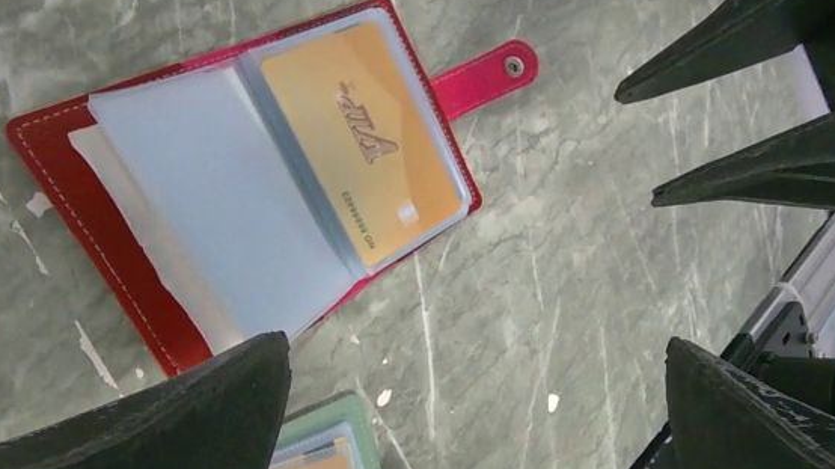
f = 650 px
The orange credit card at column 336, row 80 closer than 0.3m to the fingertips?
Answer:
Yes
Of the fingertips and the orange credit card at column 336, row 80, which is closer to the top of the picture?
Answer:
The orange credit card at column 336, row 80
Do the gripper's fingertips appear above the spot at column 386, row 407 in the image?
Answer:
Yes
